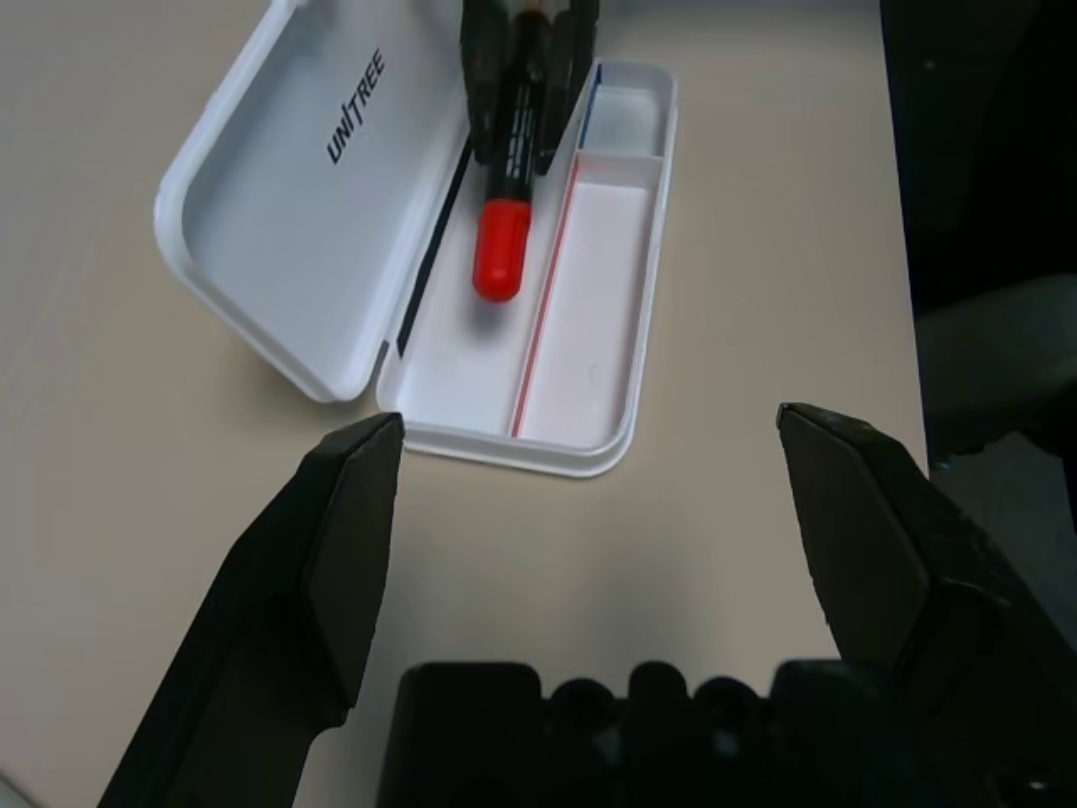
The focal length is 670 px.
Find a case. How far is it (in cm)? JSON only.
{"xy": [320, 201], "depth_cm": 20.3}
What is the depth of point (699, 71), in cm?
31.6
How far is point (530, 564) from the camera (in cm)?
20.4
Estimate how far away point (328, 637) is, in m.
0.084
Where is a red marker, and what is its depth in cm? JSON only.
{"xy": [510, 184], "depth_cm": 22.5}
